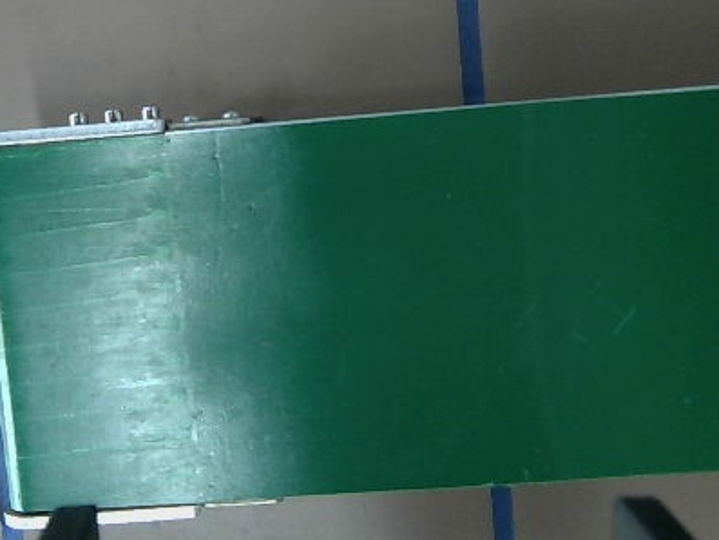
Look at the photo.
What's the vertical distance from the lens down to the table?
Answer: 39.2 cm
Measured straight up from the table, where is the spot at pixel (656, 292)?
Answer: 6.6 cm
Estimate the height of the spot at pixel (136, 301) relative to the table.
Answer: 6.8 cm
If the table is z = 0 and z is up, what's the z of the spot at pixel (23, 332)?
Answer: 6.9 cm
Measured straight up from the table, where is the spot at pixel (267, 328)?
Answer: 6.7 cm
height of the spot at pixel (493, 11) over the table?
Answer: 0.0 cm
